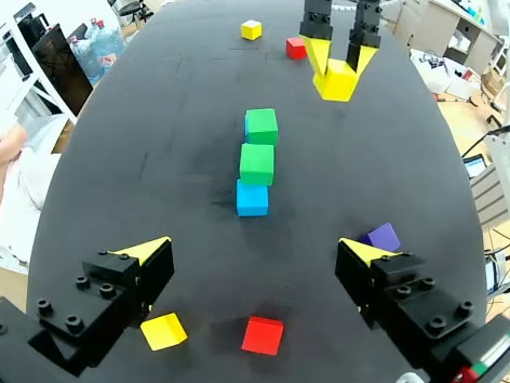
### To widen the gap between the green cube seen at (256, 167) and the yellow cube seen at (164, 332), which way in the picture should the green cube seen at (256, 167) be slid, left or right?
Right

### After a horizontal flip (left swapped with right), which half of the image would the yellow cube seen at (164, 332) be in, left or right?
Right

